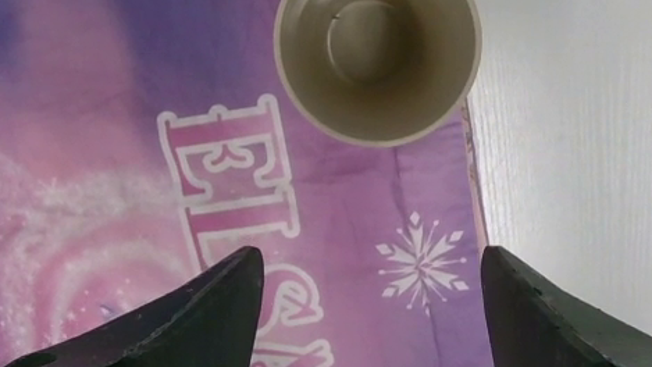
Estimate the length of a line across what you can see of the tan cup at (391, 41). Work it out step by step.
Real span ≈ 8.6 cm
Edge pixels: (275, 41), (480, 41)
Span in the image = 480 - 275 = 205 px
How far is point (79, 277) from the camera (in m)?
0.370
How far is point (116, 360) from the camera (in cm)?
7.3
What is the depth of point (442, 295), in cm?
39.3
